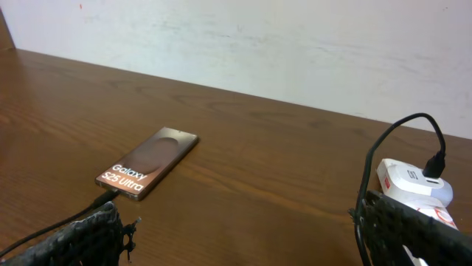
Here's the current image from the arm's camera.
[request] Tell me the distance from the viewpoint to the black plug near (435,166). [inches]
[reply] About 11.4in.
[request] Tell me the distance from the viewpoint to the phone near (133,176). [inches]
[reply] About 13.1in.
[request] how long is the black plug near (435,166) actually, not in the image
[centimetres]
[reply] I'd put the black plug near (435,166) at 3.4cm.
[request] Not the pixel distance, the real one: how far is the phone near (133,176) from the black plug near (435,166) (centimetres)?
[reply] Approximately 38.9cm.
